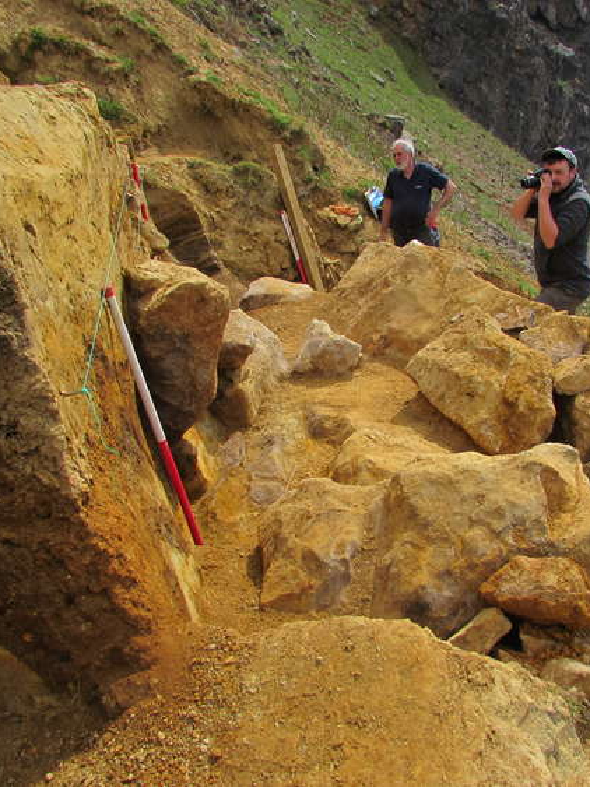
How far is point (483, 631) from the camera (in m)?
2.904
